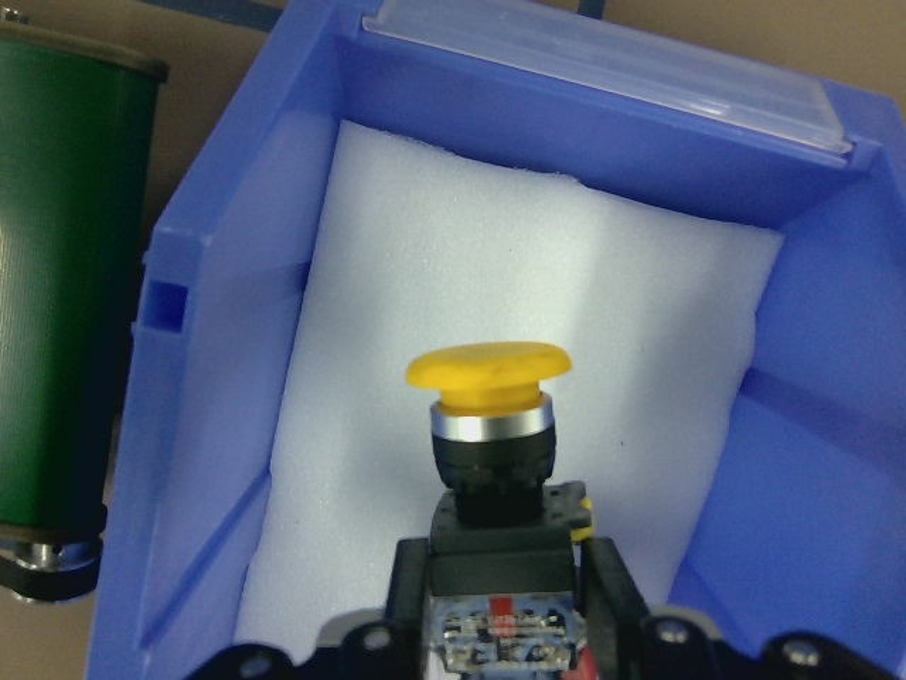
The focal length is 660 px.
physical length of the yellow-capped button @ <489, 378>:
0.04 meters.
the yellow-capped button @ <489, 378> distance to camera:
0.15 meters.
